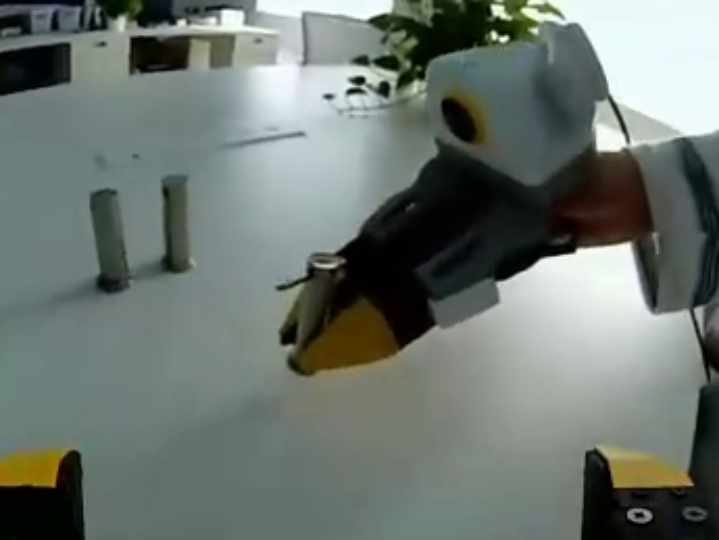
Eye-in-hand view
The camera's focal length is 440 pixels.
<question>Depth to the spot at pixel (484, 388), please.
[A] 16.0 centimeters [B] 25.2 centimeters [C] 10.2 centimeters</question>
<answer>[B]</answer>
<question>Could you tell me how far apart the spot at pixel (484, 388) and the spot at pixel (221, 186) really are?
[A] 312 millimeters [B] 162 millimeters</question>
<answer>[A]</answer>
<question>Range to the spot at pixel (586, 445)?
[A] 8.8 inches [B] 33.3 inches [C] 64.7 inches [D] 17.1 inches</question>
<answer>[A]</answer>
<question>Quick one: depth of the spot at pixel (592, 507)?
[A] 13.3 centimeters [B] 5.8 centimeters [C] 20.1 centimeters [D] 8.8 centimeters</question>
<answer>[D]</answer>
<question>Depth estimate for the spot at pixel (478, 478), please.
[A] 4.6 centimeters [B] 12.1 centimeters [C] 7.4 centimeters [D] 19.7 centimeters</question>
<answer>[D]</answer>
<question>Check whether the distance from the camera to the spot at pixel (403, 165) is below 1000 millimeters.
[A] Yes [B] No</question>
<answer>[A]</answer>
